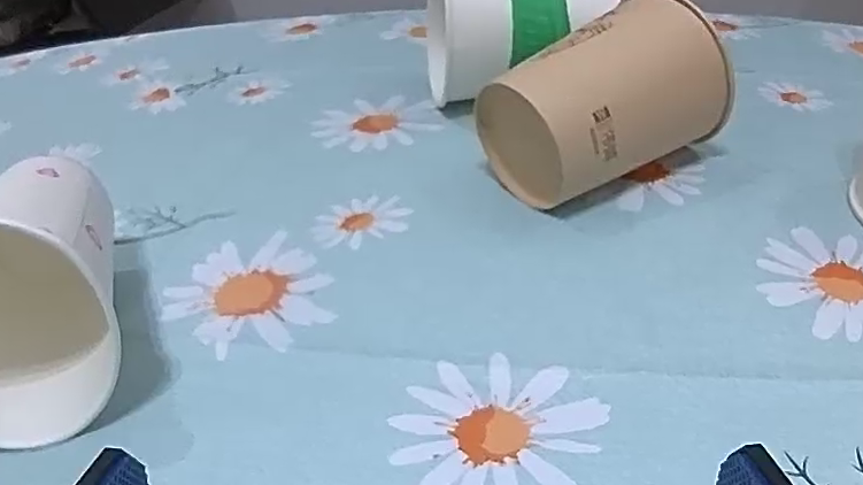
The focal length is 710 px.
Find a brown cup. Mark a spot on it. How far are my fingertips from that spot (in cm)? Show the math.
Where the fingertips would meet: at (429, 453), depth ≈ 12.9 cm
Brown cup: at (639, 85), depth ≈ 24.2 cm
Ahead = object depth - fingertip depth = 24.2 - 12.9 = 11.3 cm
Right of the fingertips ≈ 7.7 cm
Down from the fingertips ≈ -9.9 cm
Total distance = √(ahead² + right² + down²) = √(11.3² + 7.7² + (-9.9)²) = 16.9 cm
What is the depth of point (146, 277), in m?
0.25
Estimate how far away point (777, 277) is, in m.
0.21
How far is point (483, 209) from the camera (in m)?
0.27
